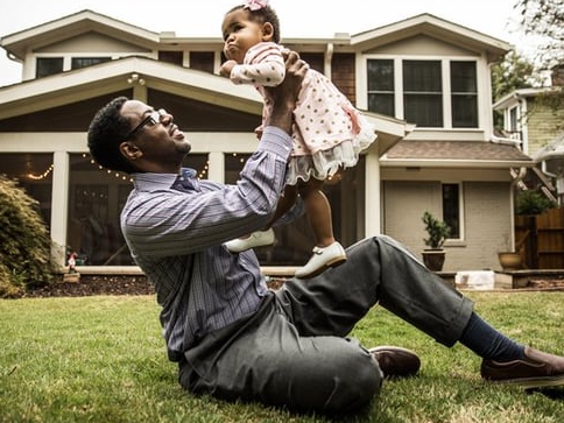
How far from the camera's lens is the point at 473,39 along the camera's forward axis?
13.0 m

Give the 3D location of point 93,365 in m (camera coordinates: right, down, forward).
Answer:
(-1.04, 0.85, 3.08)

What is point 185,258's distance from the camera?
215cm

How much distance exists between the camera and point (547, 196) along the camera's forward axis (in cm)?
2013

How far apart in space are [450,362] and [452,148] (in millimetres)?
10499

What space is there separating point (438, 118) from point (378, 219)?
447 centimetres

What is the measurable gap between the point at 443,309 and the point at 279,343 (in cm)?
72

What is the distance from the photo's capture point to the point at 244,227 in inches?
76.8

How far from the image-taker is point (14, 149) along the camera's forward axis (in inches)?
396

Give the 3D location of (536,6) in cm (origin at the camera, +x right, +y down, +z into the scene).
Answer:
(576, -464, 1237)

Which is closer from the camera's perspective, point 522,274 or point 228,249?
point 228,249

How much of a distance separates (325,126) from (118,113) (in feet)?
3.31

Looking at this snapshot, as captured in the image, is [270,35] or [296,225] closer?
[270,35]

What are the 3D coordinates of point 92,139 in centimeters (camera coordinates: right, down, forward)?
(-77, -30, 224)

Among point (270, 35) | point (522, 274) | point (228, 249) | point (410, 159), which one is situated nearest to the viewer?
point (228, 249)

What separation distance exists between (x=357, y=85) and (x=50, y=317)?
9462 millimetres

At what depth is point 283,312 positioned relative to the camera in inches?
92.0

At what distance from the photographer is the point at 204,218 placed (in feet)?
6.29

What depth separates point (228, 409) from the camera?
2049 mm

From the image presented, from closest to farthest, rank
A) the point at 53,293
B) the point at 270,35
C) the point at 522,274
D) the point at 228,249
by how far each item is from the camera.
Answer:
the point at 228,249
the point at 270,35
the point at 53,293
the point at 522,274

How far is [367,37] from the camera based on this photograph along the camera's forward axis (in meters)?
12.8

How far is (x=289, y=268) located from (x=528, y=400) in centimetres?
814

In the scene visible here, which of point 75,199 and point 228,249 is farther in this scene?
point 75,199
